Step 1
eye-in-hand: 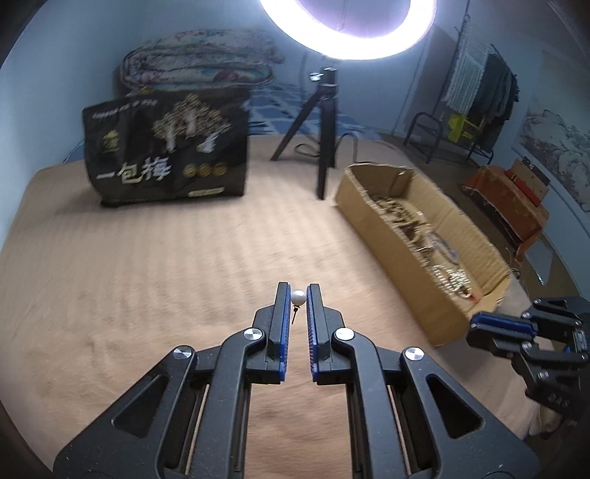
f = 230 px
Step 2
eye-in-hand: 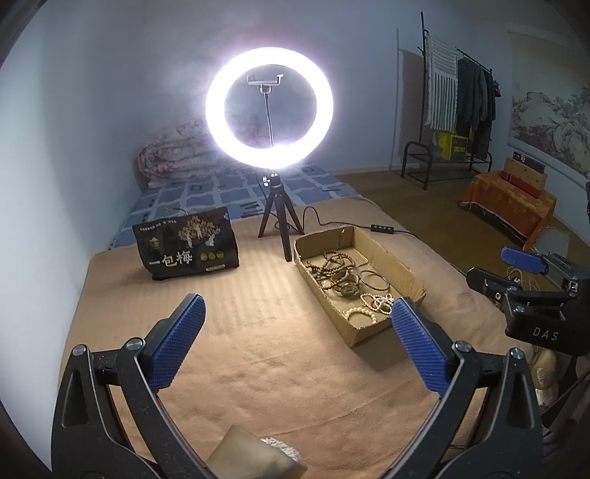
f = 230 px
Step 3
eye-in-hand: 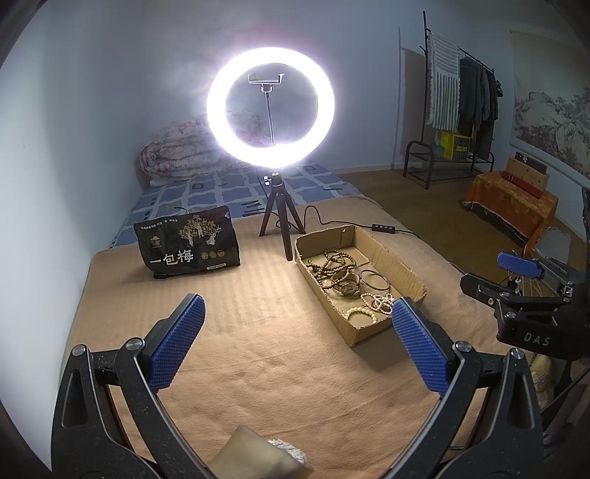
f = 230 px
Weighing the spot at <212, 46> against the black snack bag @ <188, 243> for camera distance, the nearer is the black snack bag @ <188, 243>.
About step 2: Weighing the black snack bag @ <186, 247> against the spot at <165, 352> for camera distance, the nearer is the spot at <165, 352>.
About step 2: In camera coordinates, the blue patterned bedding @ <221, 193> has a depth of 921 millimetres.
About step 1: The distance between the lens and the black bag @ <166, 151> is 238 millimetres.
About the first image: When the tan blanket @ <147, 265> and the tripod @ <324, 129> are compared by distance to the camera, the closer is the tan blanket.
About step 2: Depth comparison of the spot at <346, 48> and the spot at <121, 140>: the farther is the spot at <346, 48>.
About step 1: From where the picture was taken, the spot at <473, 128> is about 1560 millimetres away.
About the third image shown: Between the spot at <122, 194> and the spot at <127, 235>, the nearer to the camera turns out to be the spot at <127, 235>.
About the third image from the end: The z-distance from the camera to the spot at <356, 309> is 217 millimetres.
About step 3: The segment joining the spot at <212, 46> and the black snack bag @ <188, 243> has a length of 1387 millimetres.
